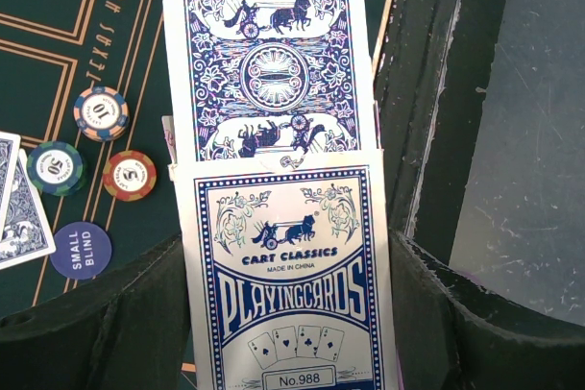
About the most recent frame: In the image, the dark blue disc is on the left.
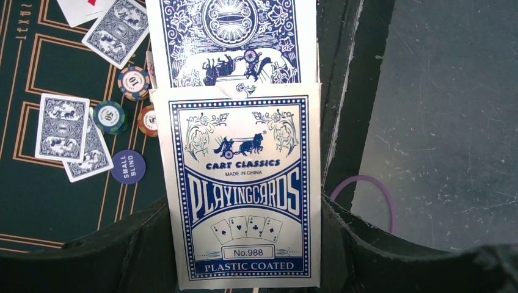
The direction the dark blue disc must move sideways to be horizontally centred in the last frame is right.
